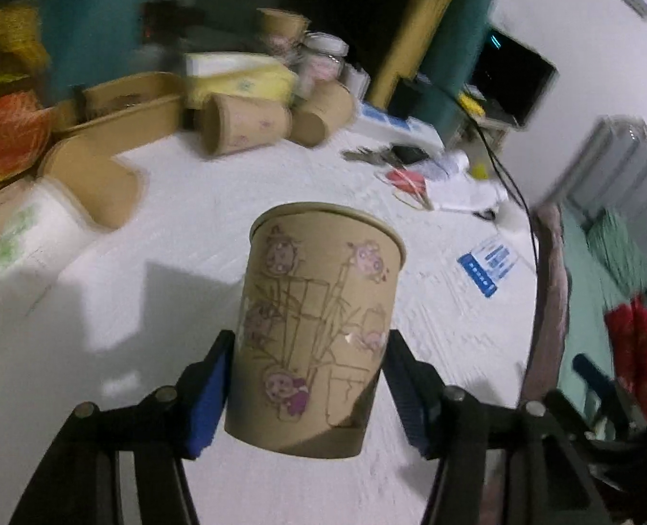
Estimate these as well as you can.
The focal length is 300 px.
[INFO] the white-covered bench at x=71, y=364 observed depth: 13.6cm
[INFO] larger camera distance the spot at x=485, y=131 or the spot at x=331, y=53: the spot at x=485, y=131
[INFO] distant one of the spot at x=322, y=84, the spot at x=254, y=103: the spot at x=322, y=84
